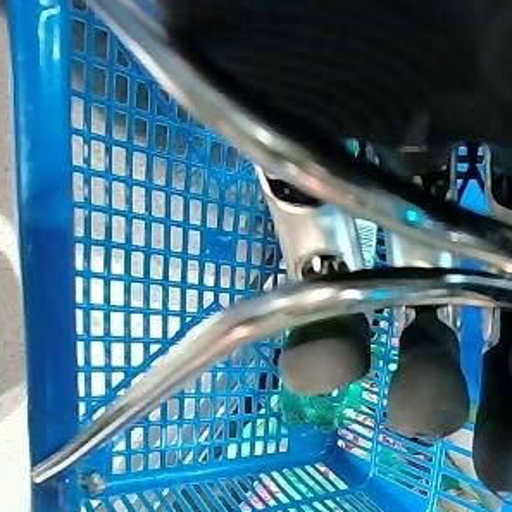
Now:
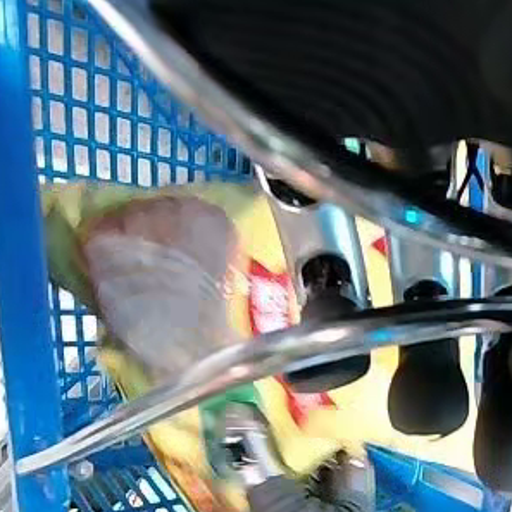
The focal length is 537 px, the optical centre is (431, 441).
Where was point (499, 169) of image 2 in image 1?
on the gripper
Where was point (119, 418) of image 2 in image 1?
moved
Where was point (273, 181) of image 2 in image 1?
on the gripper
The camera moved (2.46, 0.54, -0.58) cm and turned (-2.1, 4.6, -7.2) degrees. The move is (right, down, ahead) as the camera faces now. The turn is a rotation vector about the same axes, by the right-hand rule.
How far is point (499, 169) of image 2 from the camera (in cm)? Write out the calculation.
Match in image 1: it moves with the camera, so can't triangulate
Depth ≈ 10.9 cm
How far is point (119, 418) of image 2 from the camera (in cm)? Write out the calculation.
Match in image 1: it moved, so can't triangulate
Depth ≈ 13.3 cm
